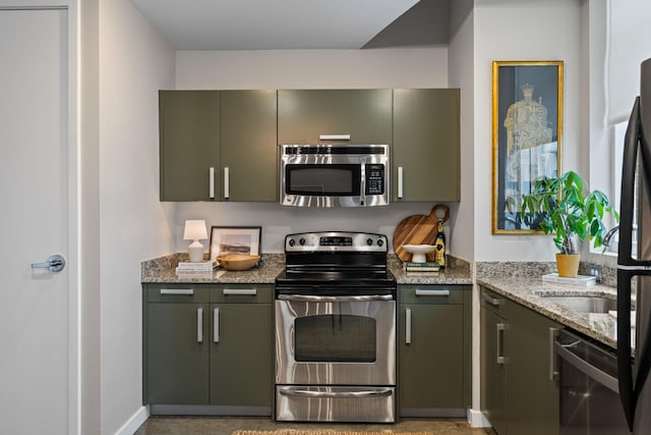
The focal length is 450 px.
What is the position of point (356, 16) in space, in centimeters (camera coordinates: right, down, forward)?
(19, -124, 280)

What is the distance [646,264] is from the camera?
108cm

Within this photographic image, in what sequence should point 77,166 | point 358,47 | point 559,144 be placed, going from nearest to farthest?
point 77,166
point 559,144
point 358,47

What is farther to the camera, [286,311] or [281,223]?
[281,223]

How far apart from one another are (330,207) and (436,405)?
147cm

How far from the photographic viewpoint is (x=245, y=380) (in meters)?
2.81

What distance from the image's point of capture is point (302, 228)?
11.3ft

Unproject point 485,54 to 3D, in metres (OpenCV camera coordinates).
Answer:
(0.98, -0.99, 2.75)

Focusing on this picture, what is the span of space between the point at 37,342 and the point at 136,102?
1439 mm

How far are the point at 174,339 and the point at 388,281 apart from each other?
138 centimetres

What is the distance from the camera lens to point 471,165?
281cm

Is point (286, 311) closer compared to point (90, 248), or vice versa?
point (90, 248)

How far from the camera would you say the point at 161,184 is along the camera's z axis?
312 centimetres

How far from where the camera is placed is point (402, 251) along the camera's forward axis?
11.0 feet

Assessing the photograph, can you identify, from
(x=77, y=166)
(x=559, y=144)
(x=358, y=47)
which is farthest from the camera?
(x=358, y=47)

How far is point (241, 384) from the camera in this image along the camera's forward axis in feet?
9.22

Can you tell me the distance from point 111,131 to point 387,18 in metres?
1.76

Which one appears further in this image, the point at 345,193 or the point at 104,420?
the point at 345,193

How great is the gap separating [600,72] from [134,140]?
2742mm

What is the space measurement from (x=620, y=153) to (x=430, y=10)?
1.69 metres

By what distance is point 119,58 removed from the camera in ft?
8.16

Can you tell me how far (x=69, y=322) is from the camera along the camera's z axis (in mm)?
2260

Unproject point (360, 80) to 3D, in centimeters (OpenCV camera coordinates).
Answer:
(26, -103, 340)
